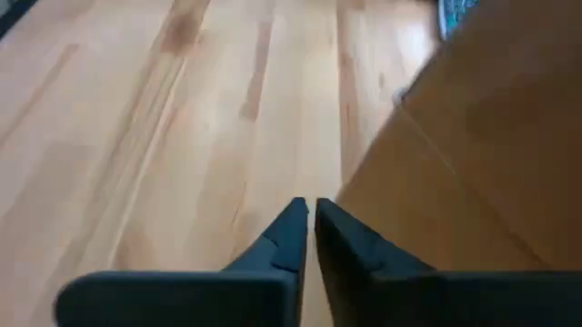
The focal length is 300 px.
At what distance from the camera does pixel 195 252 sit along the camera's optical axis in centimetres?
21.7

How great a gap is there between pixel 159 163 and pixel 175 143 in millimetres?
23

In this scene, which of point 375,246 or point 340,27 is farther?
point 340,27

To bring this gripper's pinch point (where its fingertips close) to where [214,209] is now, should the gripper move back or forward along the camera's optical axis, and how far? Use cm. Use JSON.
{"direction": "forward", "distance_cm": 12.6}

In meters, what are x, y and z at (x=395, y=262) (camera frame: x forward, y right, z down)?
(0.062, 0.022, 0.021)

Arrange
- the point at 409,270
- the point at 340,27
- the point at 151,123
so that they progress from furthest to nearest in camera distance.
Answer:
the point at 340,27 → the point at 151,123 → the point at 409,270

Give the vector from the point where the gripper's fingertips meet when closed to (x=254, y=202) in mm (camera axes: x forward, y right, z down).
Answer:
(134, -41, 12)

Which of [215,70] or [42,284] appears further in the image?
[215,70]

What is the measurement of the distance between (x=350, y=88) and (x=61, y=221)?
0.290 meters

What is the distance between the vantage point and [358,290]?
5.9cm

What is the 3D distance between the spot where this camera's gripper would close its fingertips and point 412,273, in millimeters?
54

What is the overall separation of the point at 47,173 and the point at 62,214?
0.040 metres

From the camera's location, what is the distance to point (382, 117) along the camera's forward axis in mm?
317

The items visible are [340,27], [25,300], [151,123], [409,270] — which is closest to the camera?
[409,270]

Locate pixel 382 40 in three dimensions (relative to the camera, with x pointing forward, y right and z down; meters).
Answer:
(0.381, 0.119, -0.162)

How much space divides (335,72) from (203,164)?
0.611 ft

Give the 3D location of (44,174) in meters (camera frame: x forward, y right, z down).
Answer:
(0.229, -0.194, 0.008)

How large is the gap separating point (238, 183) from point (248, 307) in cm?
21.9

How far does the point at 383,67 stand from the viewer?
1.166 feet

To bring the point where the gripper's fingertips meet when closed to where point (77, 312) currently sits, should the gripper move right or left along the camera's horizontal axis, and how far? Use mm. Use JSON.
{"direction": "left", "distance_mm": 36}

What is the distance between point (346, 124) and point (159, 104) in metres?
0.183

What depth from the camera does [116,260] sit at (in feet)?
0.676

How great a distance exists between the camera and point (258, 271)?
0.058 meters

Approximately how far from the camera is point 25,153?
0.236m

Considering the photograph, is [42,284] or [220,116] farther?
[220,116]

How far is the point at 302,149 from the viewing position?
0.278 meters

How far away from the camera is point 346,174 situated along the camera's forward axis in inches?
10.62
